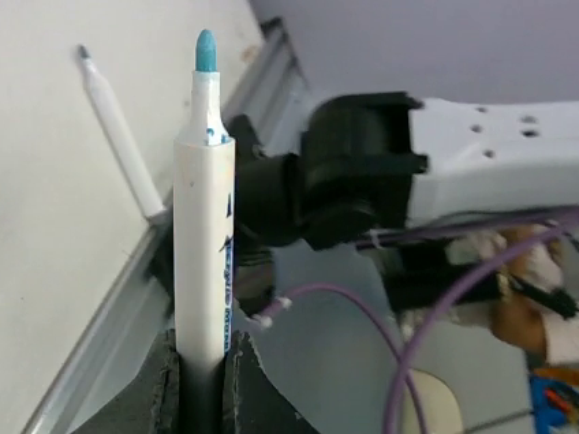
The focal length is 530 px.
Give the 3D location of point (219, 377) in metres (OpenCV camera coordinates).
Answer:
(-0.015, 0.035, 0.113)

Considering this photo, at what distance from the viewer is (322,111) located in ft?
1.171

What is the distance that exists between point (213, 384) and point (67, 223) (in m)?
0.189

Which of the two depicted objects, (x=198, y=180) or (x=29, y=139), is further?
(x=29, y=139)

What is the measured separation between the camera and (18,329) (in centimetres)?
23.0

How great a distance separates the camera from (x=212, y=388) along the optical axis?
0.374 ft

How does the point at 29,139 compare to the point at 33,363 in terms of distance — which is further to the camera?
the point at 29,139

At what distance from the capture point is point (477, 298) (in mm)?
810

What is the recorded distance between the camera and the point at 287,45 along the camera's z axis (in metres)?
0.630

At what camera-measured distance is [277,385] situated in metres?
0.451

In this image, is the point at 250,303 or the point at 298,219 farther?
the point at 250,303

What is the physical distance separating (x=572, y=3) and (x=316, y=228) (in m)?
0.398

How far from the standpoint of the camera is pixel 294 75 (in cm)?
63.5

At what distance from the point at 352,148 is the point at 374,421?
0.489 meters

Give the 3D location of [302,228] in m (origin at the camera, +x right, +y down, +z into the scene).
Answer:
(0.008, 0.008, 0.353)

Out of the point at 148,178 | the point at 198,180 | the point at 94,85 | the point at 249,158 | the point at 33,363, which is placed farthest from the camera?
the point at 249,158

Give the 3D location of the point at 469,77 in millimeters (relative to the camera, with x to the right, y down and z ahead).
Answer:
(198, -155, 618)

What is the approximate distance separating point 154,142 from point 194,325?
26.5cm

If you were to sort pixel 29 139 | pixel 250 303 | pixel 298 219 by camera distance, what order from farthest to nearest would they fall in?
1. pixel 250 303
2. pixel 298 219
3. pixel 29 139

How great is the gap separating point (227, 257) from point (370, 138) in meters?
0.235

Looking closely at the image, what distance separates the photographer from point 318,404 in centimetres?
52.8

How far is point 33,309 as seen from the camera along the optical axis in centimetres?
24.0

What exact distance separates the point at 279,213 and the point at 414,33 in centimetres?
34.0
